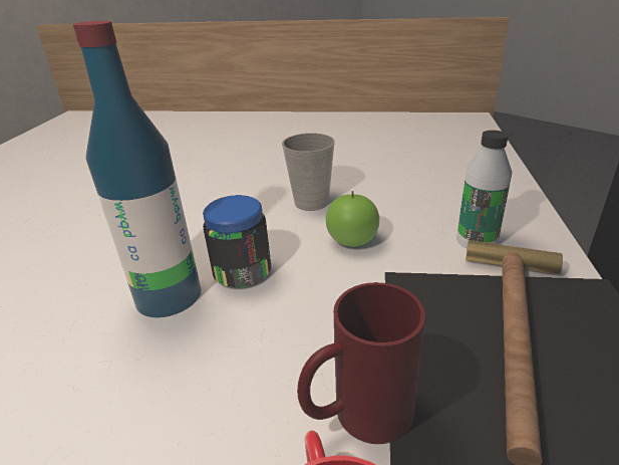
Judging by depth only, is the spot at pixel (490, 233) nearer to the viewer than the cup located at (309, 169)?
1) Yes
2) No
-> 1
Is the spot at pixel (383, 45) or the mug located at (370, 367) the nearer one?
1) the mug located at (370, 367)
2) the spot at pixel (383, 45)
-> 1
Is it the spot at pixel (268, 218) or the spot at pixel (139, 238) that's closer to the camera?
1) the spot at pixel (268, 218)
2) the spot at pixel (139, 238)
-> 2
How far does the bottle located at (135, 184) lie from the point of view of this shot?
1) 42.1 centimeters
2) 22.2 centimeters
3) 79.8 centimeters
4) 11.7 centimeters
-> 1
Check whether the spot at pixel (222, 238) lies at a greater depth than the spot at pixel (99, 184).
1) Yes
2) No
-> 1
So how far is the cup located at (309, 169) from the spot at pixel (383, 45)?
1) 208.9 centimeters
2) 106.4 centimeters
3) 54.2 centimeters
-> 3
